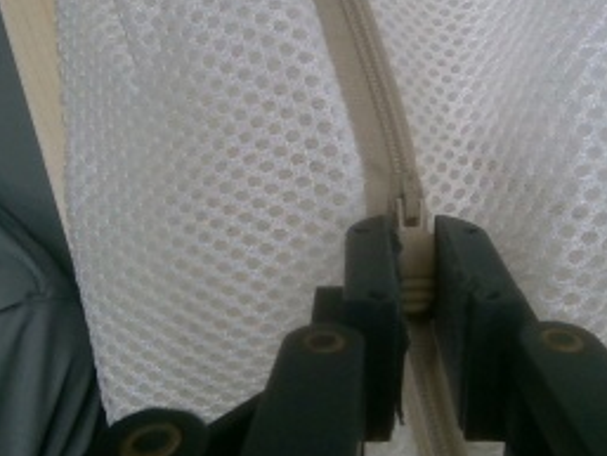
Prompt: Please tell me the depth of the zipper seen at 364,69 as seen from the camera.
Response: Roughly 9.5 cm from the viewpoint.

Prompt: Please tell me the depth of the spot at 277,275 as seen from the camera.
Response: Roughly 9.7 cm from the viewpoint.

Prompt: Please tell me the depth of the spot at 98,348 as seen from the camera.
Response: Roughly 12.0 cm from the viewpoint.

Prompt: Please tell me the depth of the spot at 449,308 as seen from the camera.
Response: Roughly 8.1 cm from the viewpoint.

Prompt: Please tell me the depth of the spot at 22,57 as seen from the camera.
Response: Roughly 17.5 cm from the viewpoint.

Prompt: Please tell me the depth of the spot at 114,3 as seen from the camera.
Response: Roughly 10.8 cm from the viewpoint.

